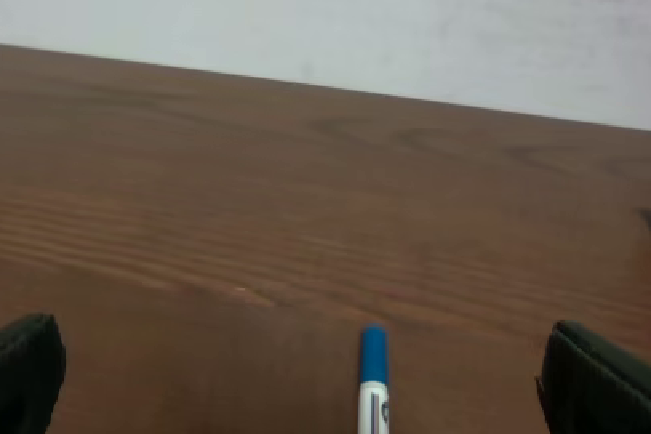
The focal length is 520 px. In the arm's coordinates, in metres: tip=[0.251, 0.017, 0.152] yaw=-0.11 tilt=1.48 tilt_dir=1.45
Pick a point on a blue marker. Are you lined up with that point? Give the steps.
Blue marker: at (371, 425)
Spot straight below the gripper: below the picture
Gap right in the picture ≈ 0.050 m
Gap up in the picture ≈ 0.080 m
Picture right, in the arm's axes = (cos(yaw), sin(yaw)) = (cos(-0.11), sin(-0.11)) = (0.994, -0.110)
Picture up, in the arm's axes = (-sin(yaw), cos(yaw)) = (0.110, 0.994)
Move = gap right × picture right + gap up × picture up = 0.050 × (0.994, -0.110) + 0.080 × (0.110, 0.994) = (0.059, 0.074) m
New position = tip + move = (0.251, 0.017) + (0.059, 0.074) = (0.310, 0.091) m
Distance to move = √(0.059² + 0.074²) = 0.095 m
Lined up (within 0.02 m)? 0.095 ≥ 0.02, so no
